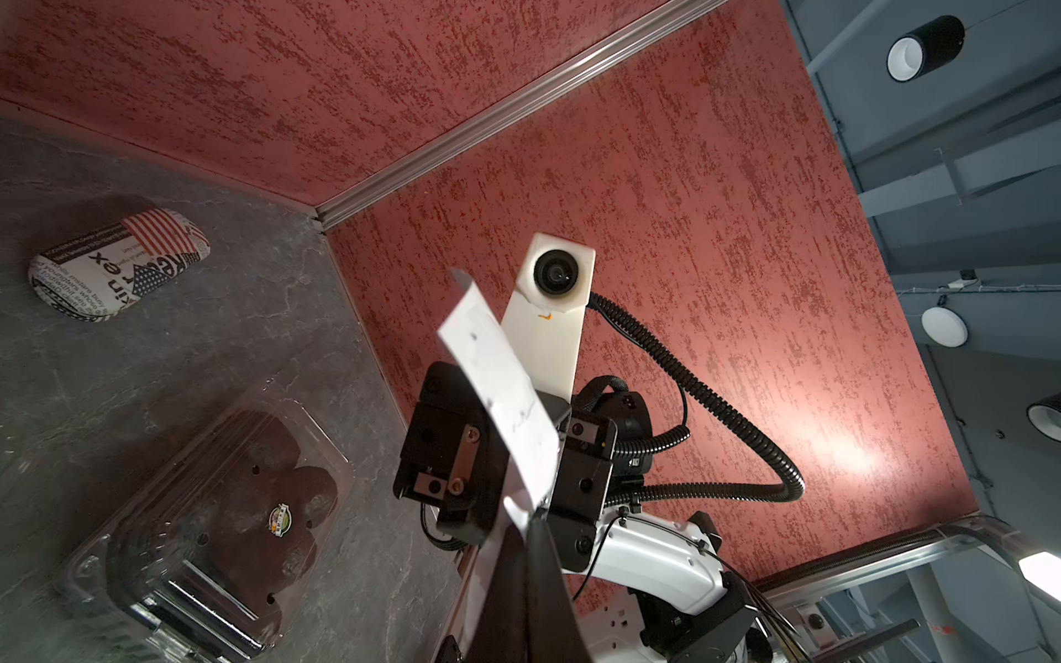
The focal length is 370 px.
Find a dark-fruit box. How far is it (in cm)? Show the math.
Pixel: (230, 517)
Opposite edges: (158, 472), (293, 612)
Apparent size = sqrt((293 - 158)**2 + (612 - 472)**2) = 194 px
Actual size ~ 14.6 cm
Distance from the camera = focal length * actual size / apparent size = 370 * 14.6 / 194 = 27.8 cm
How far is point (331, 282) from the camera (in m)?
0.68
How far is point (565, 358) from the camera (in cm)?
19.6
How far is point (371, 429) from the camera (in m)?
0.63
